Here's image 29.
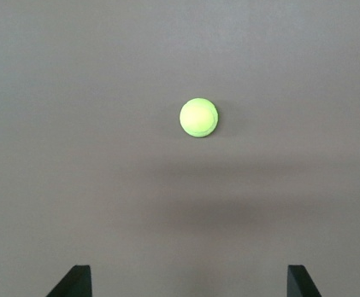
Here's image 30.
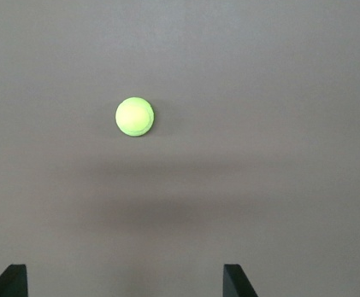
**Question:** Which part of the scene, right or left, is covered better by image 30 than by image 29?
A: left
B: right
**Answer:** B: right

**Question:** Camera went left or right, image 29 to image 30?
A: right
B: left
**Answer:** A: right

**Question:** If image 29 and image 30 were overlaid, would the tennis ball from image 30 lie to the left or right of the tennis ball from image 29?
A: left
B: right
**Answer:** A: left

